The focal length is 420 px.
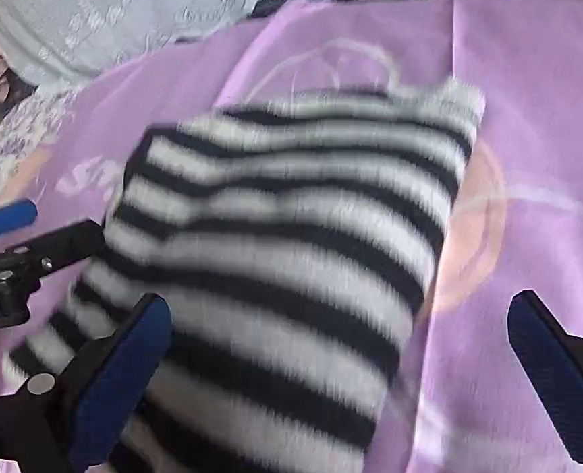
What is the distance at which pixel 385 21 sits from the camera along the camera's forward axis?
1.152 feet

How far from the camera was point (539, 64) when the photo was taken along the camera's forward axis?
232mm

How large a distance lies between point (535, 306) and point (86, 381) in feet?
0.355

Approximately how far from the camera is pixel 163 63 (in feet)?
1.825

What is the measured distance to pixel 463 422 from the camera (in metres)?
0.131

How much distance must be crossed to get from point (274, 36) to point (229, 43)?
0.092 m

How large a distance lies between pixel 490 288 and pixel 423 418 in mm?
62

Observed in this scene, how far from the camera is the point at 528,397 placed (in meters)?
0.125

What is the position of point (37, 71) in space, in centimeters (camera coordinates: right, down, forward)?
(-67.1, -39.2, 86.4)

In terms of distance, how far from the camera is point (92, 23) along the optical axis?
0.695 metres

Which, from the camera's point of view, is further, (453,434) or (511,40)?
(511,40)

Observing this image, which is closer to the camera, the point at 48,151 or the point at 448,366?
the point at 448,366

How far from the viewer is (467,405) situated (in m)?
0.134

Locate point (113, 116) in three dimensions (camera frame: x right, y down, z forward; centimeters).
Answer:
(-24.2, -15.1, 50.3)

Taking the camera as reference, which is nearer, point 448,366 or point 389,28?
point 448,366

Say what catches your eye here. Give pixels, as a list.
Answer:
- striped garment (285,233)

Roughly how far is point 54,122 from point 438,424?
838 millimetres

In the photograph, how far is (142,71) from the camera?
1.893ft
